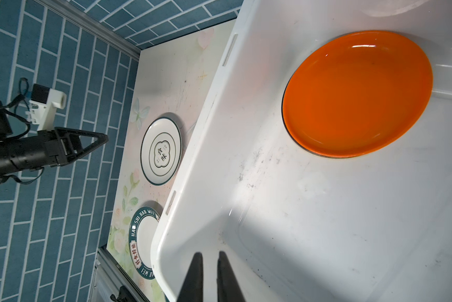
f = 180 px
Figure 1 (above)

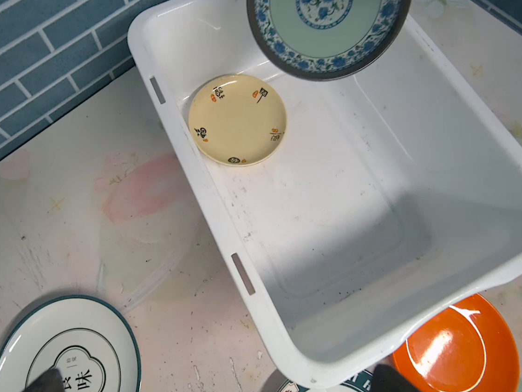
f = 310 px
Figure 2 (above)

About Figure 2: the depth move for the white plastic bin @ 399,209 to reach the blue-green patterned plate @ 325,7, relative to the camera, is closer
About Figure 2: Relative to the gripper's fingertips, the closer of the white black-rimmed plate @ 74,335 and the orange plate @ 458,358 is the white black-rimmed plate.
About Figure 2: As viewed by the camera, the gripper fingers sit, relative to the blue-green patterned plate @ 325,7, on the left.
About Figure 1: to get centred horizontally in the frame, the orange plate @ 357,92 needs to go left.
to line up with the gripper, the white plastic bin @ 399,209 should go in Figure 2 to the left.
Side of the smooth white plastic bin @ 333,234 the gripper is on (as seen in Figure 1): left
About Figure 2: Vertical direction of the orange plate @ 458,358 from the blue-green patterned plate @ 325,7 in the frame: down
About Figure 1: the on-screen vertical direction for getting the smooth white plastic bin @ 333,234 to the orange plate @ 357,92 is up
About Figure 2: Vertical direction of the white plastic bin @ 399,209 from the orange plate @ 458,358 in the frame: up
